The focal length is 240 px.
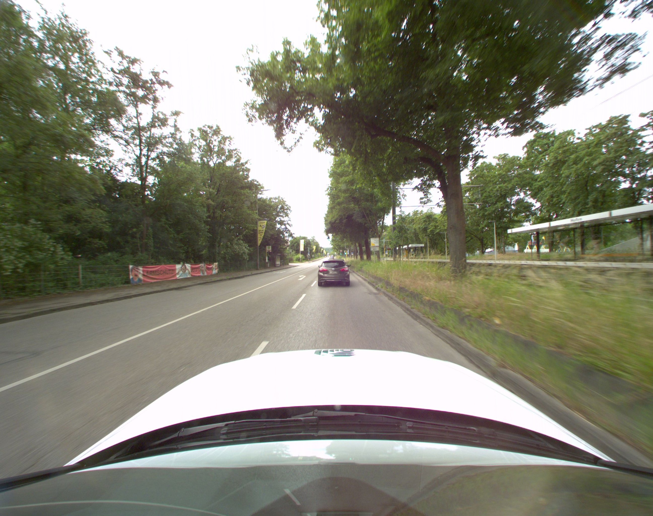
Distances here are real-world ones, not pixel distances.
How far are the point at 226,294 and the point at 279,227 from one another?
34.2 metres

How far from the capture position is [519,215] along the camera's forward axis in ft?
91.4

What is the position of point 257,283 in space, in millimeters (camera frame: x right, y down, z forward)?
(-4748, 1679, 15665)

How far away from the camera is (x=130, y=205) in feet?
47.5

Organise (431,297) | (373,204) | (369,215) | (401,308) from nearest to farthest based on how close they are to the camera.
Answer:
(431,297), (401,308), (373,204), (369,215)

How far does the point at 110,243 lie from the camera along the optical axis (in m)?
15.1

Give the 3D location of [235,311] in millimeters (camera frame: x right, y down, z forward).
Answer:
(-2809, 1585, 7171)

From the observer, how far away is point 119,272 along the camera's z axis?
13756mm

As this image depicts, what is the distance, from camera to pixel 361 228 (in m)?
30.6

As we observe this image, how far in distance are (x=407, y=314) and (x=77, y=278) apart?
48.7 feet

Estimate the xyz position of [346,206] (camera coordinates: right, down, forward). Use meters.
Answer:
(1.43, -4.53, 22.47)

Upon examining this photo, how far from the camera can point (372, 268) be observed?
55.7 feet

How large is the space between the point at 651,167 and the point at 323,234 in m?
28.0

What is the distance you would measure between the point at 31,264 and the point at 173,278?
765 cm

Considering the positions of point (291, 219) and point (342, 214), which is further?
point (291, 219)

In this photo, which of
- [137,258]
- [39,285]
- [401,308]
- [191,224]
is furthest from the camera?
[191,224]

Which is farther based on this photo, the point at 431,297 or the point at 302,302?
the point at 302,302

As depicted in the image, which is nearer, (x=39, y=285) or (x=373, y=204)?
(x=39, y=285)

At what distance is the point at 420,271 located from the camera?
32.5 feet

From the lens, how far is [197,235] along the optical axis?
72.1ft

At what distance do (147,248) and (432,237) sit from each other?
44237 millimetres

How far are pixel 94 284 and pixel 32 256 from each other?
103 inches

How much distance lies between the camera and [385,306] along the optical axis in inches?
296
